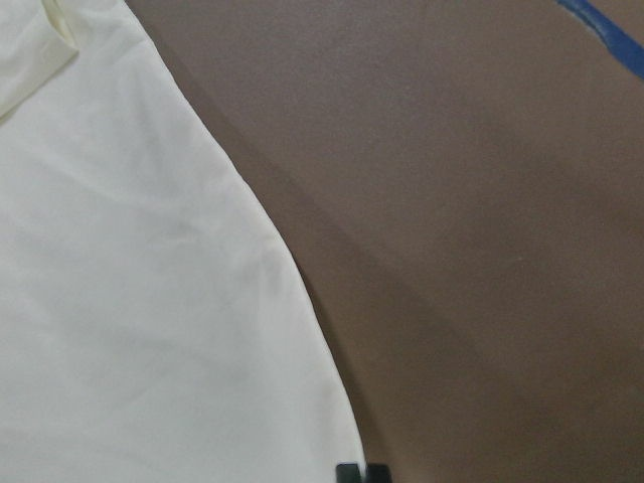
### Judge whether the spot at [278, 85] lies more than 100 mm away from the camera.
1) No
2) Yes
2

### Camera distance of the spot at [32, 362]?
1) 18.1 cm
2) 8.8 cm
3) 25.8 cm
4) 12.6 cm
3

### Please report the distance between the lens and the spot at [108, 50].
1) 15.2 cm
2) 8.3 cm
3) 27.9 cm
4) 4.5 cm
3

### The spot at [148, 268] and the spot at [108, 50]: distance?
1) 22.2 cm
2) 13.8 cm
2

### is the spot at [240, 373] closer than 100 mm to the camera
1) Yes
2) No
2

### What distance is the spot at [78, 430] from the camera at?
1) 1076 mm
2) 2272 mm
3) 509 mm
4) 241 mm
4

